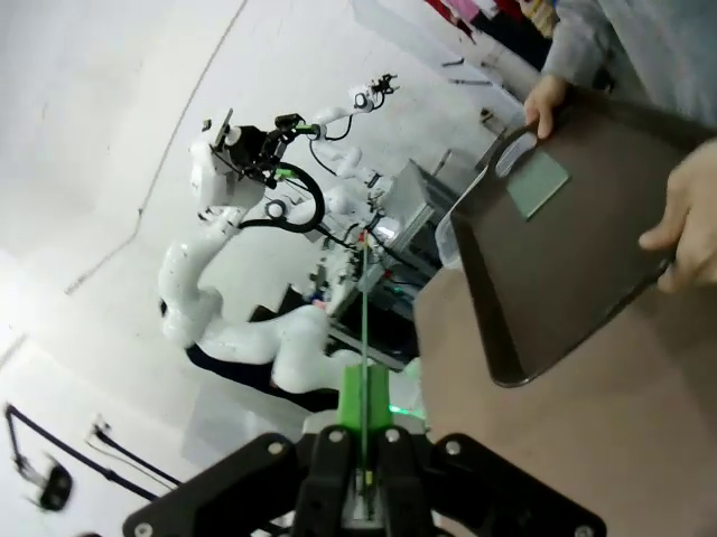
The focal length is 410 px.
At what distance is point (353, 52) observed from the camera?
8.471 feet

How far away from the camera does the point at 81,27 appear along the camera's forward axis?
2.348m

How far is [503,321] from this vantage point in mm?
391

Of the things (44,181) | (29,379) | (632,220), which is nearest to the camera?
(632,220)

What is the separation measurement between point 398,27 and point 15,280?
10.119ft

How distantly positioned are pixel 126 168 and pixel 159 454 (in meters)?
2.393

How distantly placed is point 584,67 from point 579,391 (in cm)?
44.8

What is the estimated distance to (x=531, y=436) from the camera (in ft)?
1.617

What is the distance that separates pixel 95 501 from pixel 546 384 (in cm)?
231.6

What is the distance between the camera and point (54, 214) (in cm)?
288.5

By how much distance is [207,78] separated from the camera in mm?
2669

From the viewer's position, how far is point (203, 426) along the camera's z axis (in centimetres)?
116.6

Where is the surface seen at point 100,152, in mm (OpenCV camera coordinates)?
(-2308, -1128, 2947)

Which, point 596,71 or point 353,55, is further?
point 353,55

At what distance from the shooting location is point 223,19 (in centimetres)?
243.8

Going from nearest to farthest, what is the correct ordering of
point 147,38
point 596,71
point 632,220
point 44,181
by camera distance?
point 632,220
point 596,71
point 147,38
point 44,181

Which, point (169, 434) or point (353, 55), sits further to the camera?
point (353, 55)

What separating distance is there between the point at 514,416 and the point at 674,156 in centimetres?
42.0

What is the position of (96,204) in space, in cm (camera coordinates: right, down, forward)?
(-247.7, -70.6, 319.9)

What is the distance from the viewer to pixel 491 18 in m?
1.837

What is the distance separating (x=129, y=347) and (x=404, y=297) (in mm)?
2028

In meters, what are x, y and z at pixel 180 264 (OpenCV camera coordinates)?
(-0.437, -0.034, 0.924)

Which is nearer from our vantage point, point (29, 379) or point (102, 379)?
point (29, 379)
